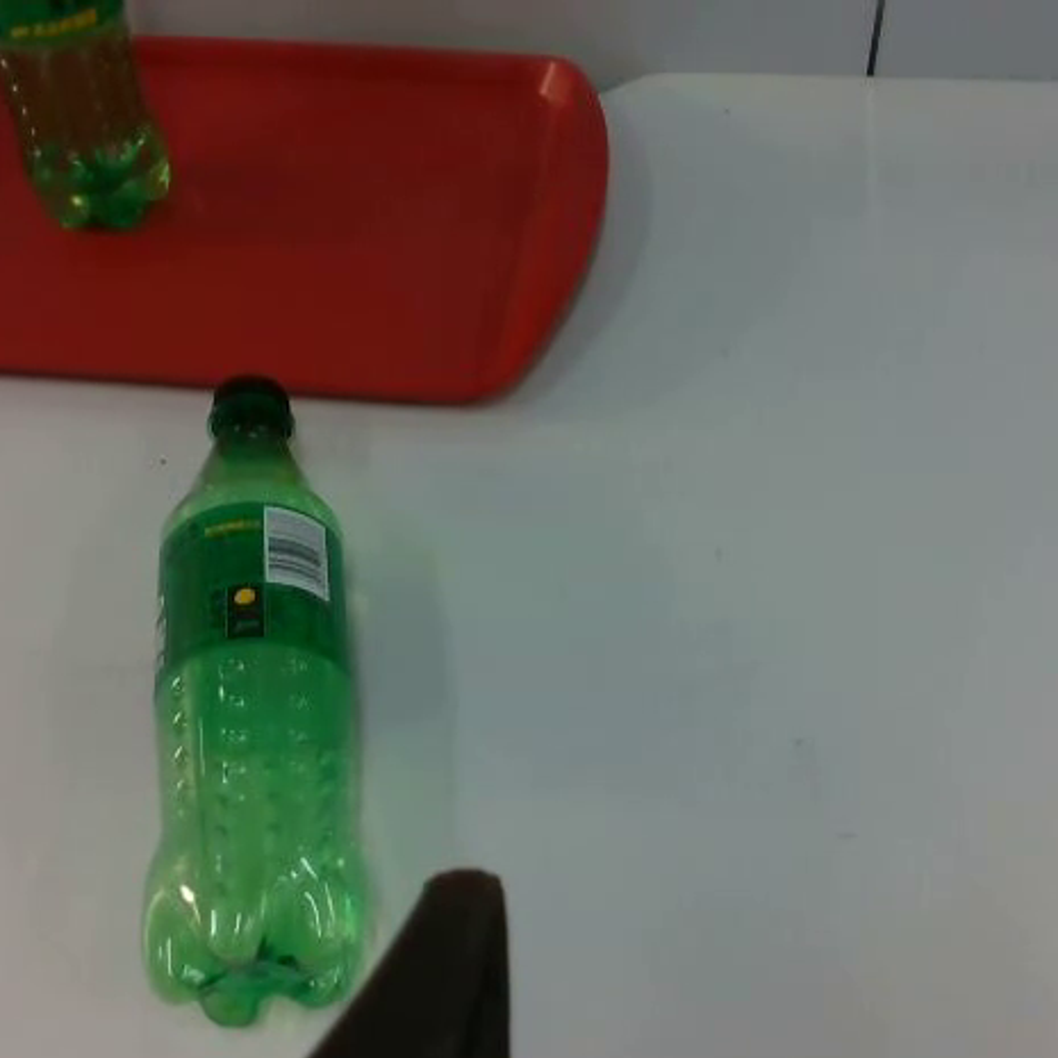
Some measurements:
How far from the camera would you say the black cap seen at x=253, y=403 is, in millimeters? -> Approx. 517 mm
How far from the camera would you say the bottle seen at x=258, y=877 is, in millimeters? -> Approx. 390 mm
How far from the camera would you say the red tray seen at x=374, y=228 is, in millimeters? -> Approx. 650 mm
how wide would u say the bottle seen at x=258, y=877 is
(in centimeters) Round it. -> Approx. 6 cm
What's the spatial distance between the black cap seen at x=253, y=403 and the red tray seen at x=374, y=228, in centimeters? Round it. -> Approx. 17 cm
